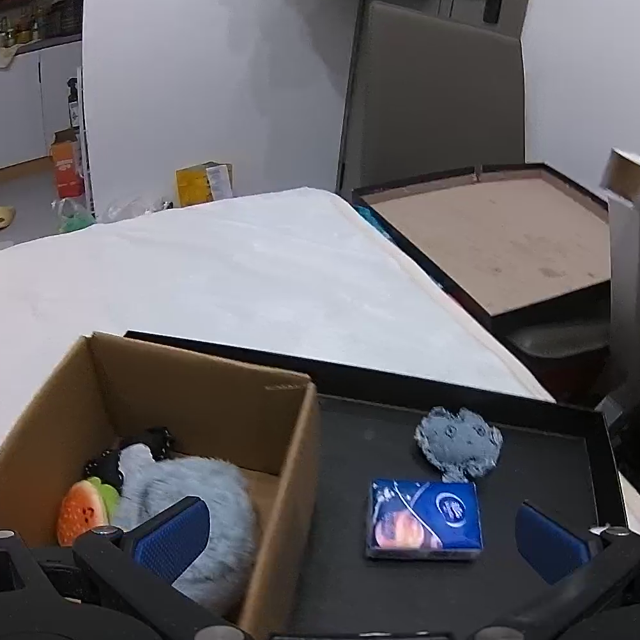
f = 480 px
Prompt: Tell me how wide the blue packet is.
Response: 0.07 m

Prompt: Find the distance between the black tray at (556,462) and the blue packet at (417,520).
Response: 0.14 m

